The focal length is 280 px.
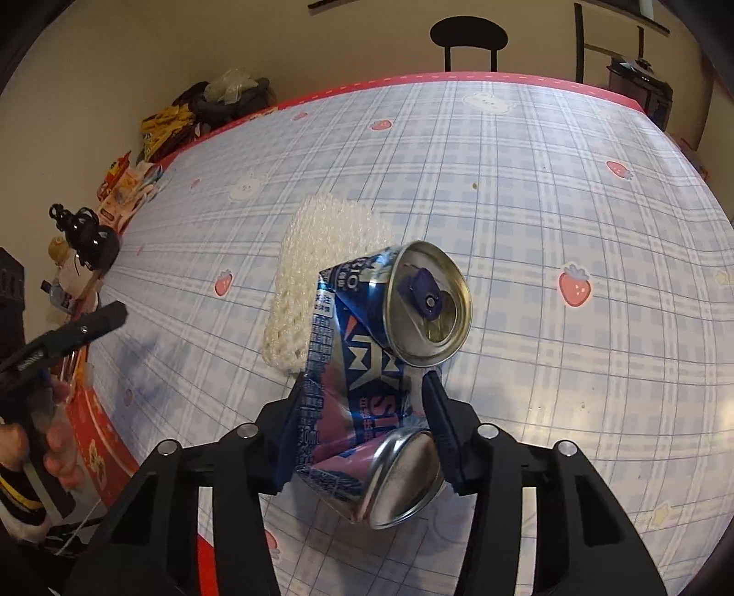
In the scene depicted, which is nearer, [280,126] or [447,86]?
[447,86]

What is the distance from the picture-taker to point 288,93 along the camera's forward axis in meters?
1.002

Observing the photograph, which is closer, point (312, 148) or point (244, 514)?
point (244, 514)

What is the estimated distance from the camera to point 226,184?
1.151ft

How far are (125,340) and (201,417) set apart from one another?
0.762 feet

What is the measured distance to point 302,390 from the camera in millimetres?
101

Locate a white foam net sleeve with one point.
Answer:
(303, 266)

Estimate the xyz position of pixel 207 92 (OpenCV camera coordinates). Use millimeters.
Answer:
(-670, -898, 791)

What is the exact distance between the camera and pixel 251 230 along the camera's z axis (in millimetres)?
273

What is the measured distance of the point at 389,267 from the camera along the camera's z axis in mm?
108

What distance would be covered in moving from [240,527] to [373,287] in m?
0.089

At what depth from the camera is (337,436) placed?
0.341ft

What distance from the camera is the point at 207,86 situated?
0.800 m

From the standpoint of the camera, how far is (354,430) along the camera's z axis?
107 mm

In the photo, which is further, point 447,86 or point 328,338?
point 447,86

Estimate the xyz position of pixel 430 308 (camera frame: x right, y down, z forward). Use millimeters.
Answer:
(28, 2, 119)

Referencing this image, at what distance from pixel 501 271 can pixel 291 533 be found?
223 mm

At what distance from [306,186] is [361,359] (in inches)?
8.93
